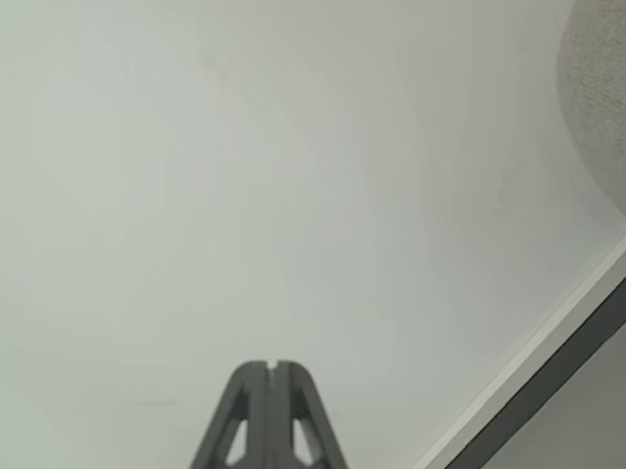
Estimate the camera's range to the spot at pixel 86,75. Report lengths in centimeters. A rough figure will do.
52 centimeters
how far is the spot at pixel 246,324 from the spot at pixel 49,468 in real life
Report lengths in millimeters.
286 millimeters
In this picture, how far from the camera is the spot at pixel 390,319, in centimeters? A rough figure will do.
65 centimeters
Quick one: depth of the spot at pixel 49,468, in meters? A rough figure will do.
0.66 meters
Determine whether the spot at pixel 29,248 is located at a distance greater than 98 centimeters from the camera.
no
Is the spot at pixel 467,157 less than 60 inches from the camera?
yes
